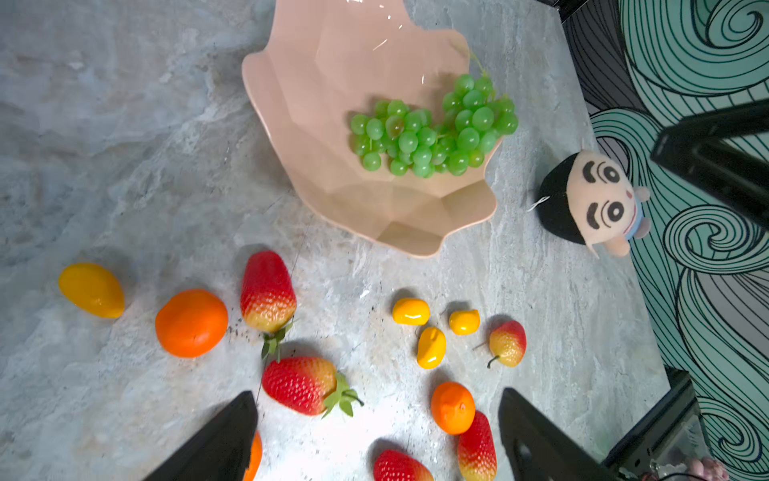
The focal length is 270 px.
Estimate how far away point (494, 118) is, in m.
0.25
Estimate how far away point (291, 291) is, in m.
0.21
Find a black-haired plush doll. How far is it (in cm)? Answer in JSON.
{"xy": [591, 213], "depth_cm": 33.1}
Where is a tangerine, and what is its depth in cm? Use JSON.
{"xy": [452, 406], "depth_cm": 25.2}
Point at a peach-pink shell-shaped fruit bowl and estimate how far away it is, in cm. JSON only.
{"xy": [348, 54], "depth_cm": 27.6}
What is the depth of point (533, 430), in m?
0.07
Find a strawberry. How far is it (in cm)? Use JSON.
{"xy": [476, 455], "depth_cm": 25.5}
